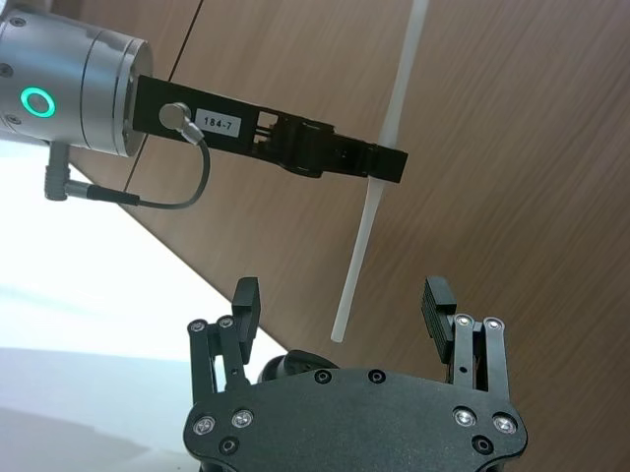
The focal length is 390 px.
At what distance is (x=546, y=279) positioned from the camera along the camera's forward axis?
38.1 cm

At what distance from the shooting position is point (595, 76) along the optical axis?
1.221ft

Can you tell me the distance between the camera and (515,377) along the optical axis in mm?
391

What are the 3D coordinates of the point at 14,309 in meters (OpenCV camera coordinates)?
(-0.292, 0.071, 0.369)

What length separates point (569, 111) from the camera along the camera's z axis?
382 mm

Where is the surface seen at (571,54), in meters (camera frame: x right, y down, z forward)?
(0.255, -0.182, 0.384)

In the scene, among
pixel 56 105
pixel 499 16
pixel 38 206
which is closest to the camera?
pixel 56 105

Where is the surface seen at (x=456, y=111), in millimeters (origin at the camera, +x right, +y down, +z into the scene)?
(160, -142, 441)

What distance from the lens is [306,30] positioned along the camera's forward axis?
0.575m

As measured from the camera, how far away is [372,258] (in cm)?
46.1

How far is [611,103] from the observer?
366mm

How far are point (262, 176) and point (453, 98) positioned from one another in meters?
0.260

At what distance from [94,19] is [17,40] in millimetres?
807

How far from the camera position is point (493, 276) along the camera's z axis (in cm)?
40.3

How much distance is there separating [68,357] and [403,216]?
36.6 cm

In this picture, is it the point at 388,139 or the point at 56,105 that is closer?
the point at 56,105

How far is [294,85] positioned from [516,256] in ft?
1.287

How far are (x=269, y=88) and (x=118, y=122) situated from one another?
46.3cm

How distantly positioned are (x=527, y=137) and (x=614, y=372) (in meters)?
0.240

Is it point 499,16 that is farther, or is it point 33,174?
point 33,174

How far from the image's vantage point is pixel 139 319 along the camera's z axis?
44.2 centimetres

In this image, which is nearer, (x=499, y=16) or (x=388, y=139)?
(x=388, y=139)

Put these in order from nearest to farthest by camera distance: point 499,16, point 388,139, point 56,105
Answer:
point 56,105
point 388,139
point 499,16
